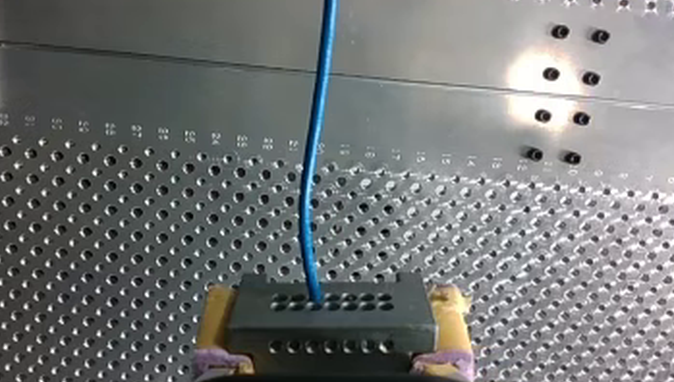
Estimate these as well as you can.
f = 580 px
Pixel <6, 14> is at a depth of 0.425 metres.
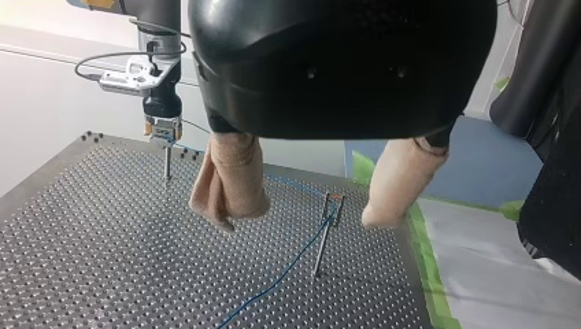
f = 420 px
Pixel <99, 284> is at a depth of 0.639 metres.
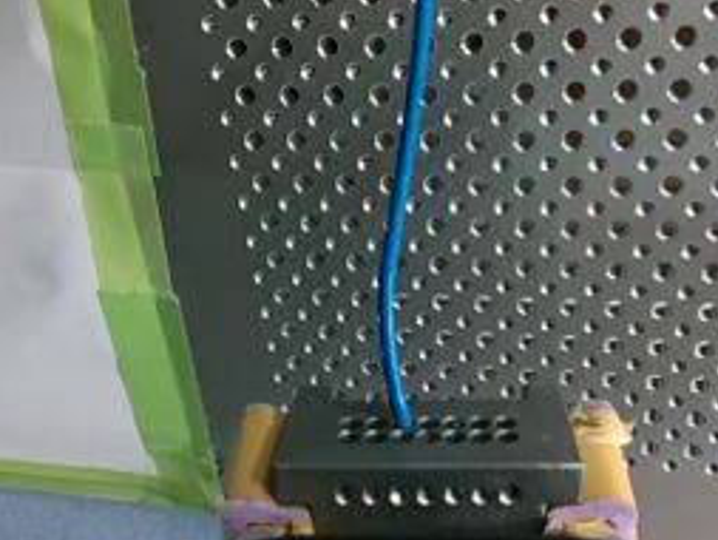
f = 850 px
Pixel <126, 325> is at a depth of 0.444 metres.
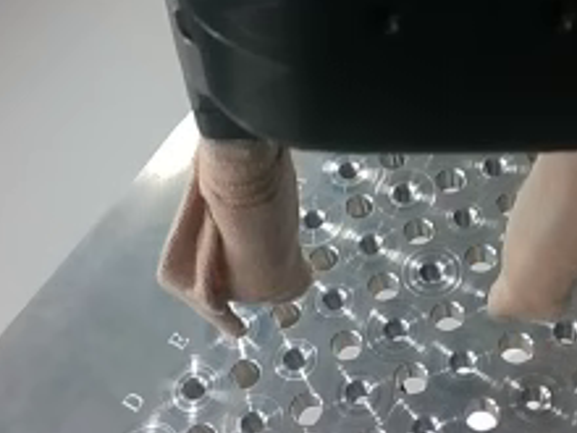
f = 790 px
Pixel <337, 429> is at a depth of 0.200 metres.
